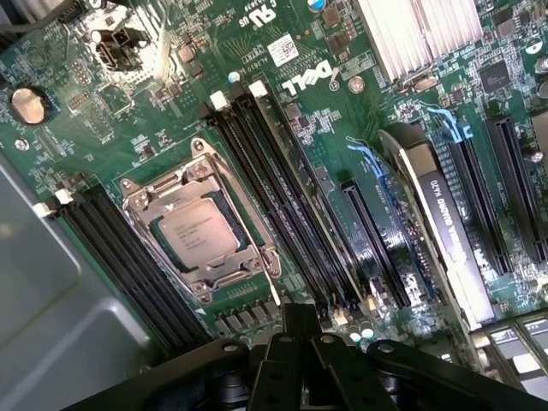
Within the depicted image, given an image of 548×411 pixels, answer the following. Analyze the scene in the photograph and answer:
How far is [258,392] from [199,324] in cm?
18.9

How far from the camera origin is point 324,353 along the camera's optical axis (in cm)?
9.6

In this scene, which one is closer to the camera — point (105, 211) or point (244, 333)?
point (105, 211)

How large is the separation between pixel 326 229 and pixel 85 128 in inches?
6.25

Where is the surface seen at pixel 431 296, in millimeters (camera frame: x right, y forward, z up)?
(99, 210, -55)

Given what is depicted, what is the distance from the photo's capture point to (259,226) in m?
0.211

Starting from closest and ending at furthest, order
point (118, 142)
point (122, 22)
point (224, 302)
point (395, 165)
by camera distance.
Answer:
point (395, 165), point (122, 22), point (118, 142), point (224, 302)

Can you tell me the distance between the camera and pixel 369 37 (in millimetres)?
162

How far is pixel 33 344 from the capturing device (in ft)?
0.617

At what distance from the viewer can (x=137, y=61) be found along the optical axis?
18.3cm

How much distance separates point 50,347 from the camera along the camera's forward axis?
0.196 meters

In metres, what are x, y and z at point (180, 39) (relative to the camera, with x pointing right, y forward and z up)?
(-0.049, 0.177, 0.090)

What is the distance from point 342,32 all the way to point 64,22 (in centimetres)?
14.8

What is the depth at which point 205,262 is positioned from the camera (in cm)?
22.1

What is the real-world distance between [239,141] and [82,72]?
0.320 feet

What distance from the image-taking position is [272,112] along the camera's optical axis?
0.174 m

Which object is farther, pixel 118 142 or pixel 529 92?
pixel 118 142

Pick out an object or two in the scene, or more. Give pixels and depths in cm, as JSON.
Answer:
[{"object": "heatsink", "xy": [419, 38], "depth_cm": 15.4}]
